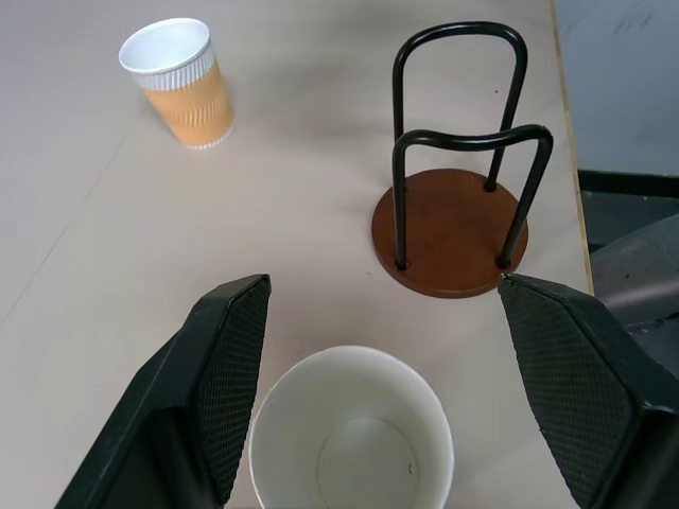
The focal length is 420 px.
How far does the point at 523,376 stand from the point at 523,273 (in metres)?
0.19

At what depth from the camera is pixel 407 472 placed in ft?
0.70

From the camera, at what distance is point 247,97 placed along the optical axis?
0.39m

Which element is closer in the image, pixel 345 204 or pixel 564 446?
pixel 564 446

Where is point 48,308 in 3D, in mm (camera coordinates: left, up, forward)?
(211, -38, 300)

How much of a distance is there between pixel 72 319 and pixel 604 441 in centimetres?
32.4

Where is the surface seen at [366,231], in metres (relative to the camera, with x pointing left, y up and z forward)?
(-0.019, 0.017, 0.299)

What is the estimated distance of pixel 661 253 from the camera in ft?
1.38

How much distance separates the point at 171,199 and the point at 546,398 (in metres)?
0.32

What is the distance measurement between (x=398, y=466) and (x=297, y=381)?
88 millimetres

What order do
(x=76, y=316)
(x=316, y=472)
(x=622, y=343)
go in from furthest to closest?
1. (x=76, y=316)
2. (x=316, y=472)
3. (x=622, y=343)

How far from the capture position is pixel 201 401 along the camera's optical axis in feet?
0.20

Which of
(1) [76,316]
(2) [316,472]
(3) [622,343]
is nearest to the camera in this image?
(3) [622,343]

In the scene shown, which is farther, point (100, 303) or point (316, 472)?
point (100, 303)

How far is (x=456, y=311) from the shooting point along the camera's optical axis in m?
0.26

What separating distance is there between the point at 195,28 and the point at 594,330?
1.191ft

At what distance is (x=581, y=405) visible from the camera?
0.07 metres

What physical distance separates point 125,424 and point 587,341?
7.2 cm

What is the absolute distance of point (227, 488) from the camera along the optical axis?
0.240ft

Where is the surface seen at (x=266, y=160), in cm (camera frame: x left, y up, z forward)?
(6.1, 8.0, 34.9)

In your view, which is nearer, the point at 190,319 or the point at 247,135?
the point at 190,319

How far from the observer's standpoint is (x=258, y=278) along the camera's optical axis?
9.8 cm

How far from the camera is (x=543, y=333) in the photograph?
0.268 ft
